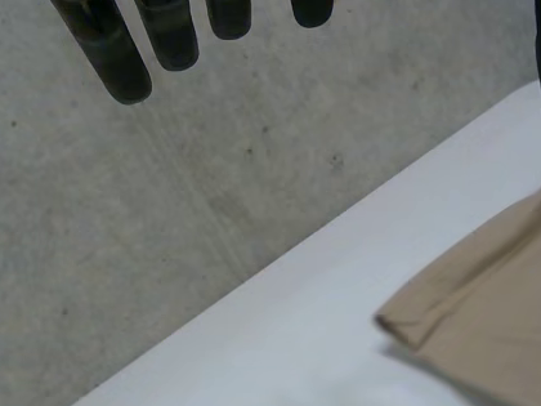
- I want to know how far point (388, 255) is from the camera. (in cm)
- approximately 53.8 cm
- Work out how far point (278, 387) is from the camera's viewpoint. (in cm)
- approximately 44.3 cm
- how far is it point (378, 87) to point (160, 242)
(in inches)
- approximately 16.1 in
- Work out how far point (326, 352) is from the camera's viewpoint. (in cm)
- approximately 44.9 cm
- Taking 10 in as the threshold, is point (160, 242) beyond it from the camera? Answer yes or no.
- yes
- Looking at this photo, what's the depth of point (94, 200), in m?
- approximately 0.642 m
